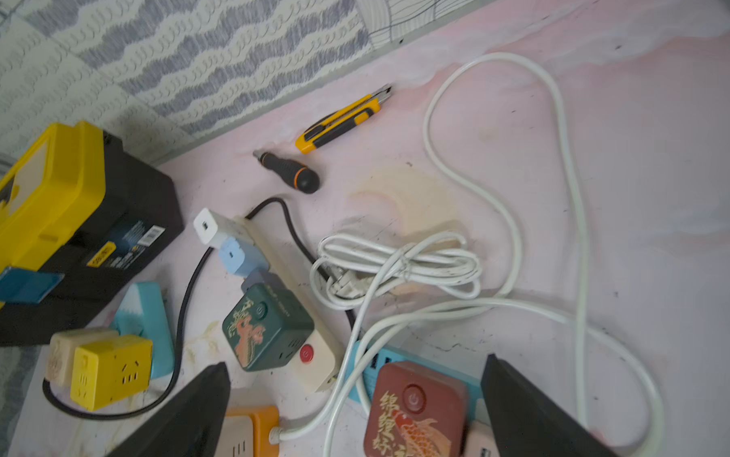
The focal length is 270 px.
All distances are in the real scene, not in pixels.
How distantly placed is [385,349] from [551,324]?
0.475 feet

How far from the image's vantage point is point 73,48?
385mm

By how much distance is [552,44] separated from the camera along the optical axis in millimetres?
318

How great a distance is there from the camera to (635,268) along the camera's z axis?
23.3 cm

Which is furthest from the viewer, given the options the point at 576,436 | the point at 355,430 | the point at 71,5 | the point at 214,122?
the point at 214,122

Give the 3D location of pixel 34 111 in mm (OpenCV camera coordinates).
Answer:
(-610, -201, 466)

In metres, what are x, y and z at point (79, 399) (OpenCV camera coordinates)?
(-0.341, 0.190, 0.311)

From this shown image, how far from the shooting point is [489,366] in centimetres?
9.6

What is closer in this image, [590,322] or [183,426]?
[183,426]

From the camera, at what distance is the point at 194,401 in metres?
0.075

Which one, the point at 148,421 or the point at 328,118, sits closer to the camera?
the point at 148,421

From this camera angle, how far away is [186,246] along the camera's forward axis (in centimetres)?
45.6

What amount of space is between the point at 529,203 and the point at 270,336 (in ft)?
0.894

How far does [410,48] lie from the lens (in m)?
0.399

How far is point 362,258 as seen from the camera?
30.2 centimetres

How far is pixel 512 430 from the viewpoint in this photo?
0.277ft

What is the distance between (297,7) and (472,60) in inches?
10.03

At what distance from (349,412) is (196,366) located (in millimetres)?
238

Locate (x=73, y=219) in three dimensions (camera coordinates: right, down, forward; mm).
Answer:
(-385, -11, 339)

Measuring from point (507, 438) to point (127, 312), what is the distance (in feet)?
1.664

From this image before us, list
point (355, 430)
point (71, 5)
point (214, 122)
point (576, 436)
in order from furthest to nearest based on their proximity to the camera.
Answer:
point (214, 122) → point (71, 5) → point (355, 430) → point (576, 436)

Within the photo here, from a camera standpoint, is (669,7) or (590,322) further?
(669,7)

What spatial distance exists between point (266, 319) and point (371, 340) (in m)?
0.101
